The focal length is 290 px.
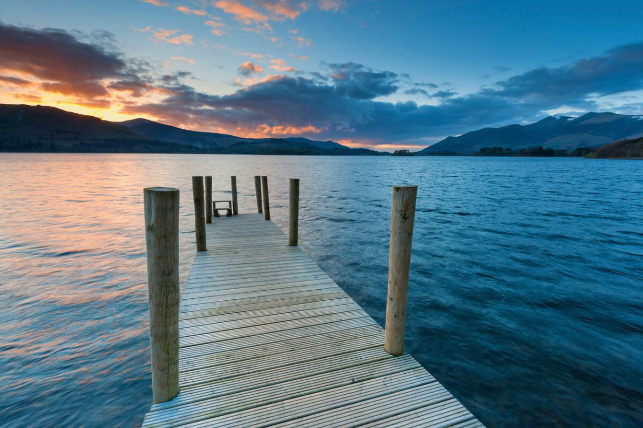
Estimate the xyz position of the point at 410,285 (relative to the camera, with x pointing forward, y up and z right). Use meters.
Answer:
(8.82, -2.19, 2.72)

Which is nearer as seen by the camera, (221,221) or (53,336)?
(53,336)

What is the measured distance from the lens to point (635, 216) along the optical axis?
65.9ft

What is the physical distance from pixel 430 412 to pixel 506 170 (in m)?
91.6

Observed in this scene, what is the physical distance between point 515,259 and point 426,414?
10695 millimetres

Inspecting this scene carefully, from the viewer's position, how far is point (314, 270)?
23.8 feet

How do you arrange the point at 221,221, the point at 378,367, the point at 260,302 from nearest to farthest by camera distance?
the point at 378,367, the point at 260,302, the point at 221,221

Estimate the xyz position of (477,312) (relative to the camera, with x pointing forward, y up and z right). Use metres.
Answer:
(7.25, -2.48, 3.93)

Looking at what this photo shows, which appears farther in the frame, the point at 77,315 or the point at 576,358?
the point at 77,315

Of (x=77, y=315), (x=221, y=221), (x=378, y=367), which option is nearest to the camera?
(x=378, y=367)

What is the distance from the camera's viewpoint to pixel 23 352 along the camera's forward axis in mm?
5496

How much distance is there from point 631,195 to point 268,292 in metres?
41.9

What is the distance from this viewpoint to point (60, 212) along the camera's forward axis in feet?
62.2

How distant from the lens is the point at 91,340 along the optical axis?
19.4ft

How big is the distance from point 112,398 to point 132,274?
5.88m

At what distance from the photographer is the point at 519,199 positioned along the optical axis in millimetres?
28078

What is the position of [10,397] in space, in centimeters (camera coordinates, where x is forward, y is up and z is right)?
(448, -285, -483)

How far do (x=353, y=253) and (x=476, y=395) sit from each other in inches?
300

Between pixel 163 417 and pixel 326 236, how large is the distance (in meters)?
12.1

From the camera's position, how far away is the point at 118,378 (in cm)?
487

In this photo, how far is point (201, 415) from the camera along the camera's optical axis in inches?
113

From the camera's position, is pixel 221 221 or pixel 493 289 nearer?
pixel 493 289

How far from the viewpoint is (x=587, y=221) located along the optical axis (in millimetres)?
18359
